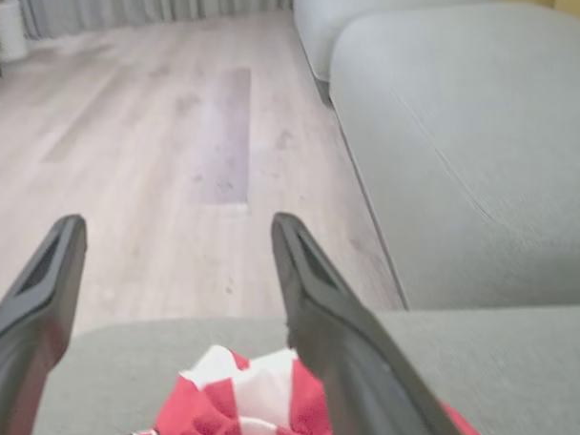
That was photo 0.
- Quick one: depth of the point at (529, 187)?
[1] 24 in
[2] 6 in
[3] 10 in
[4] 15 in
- 1
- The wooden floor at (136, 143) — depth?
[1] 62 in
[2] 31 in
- 1
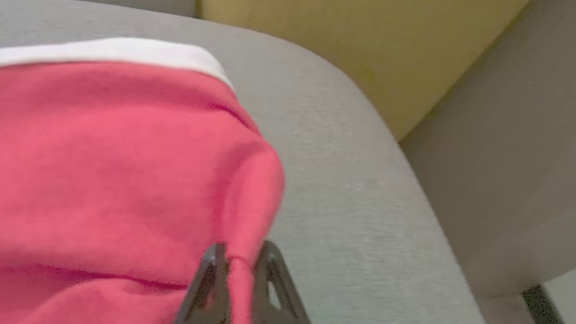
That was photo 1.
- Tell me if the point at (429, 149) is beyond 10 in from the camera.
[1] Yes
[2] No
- 1
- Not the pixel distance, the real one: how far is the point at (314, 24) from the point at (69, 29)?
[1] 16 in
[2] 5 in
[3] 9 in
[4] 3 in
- 3
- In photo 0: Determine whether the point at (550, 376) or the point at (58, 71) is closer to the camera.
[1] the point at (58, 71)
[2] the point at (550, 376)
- 2
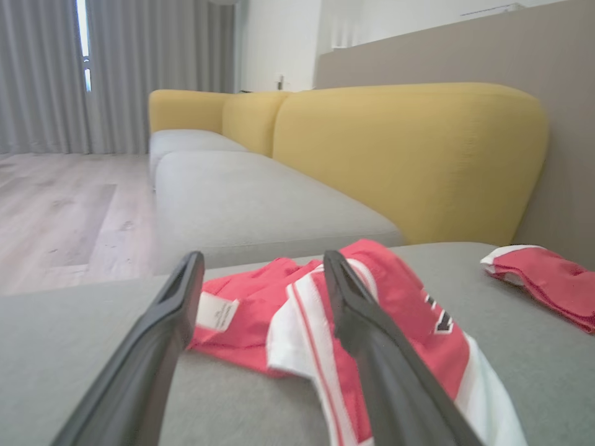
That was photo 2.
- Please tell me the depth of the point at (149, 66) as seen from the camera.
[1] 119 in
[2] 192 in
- 1
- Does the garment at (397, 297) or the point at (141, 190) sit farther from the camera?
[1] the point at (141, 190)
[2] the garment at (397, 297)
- 1
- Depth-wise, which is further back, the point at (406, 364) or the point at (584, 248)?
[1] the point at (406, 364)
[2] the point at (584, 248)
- 2
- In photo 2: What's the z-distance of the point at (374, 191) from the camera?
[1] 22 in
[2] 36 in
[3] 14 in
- 2
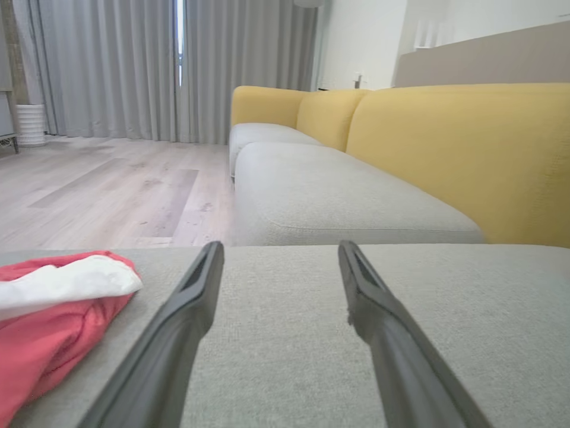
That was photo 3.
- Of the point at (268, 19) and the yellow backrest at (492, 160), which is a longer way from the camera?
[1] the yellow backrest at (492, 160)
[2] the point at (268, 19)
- 2
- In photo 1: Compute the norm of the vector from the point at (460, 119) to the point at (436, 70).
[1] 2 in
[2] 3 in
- 2
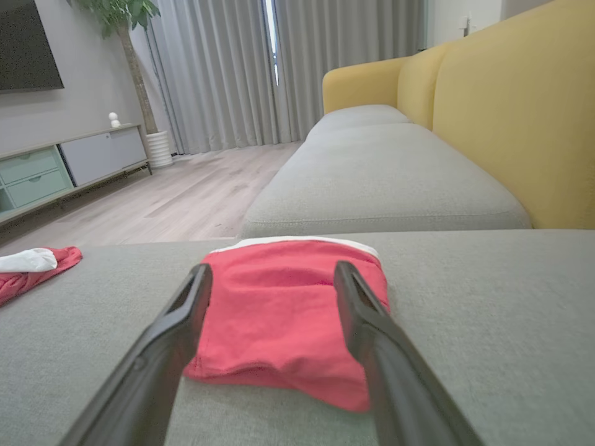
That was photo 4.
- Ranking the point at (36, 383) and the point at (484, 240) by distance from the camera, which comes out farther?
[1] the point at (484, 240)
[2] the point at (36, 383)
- 1
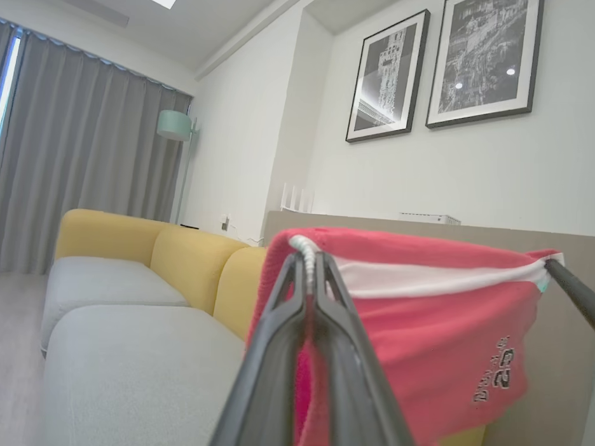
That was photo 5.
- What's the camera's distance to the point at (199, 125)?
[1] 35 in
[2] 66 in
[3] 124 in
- 3
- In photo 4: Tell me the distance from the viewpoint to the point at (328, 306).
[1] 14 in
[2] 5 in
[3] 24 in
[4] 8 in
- 4
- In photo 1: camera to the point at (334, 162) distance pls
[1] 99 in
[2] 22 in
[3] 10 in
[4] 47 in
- 3
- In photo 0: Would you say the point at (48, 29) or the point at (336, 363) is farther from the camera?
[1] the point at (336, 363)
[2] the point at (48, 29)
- 2
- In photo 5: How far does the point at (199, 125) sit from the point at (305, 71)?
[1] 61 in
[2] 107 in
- 1
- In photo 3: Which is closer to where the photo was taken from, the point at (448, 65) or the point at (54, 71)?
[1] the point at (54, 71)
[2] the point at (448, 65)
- 2
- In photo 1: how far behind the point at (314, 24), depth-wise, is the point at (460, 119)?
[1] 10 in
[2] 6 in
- 2
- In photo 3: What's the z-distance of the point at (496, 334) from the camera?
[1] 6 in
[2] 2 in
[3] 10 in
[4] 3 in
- 3
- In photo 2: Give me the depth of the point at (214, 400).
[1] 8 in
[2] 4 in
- 1
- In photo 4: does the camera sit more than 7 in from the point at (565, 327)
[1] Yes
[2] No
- 1
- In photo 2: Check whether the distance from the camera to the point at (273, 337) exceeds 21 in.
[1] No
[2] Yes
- 1
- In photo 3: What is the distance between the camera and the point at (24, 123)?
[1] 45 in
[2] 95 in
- 2
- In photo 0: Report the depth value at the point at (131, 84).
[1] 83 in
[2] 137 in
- 1
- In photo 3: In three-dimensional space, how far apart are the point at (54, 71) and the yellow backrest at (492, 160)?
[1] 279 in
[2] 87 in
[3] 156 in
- 3
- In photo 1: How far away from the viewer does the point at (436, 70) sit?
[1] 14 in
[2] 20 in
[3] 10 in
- 2
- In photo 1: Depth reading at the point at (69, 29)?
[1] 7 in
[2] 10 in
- 2
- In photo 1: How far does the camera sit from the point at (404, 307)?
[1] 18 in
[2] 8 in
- 2
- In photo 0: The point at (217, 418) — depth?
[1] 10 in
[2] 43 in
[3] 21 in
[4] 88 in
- 1
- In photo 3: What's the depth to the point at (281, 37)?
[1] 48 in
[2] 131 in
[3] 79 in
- 2
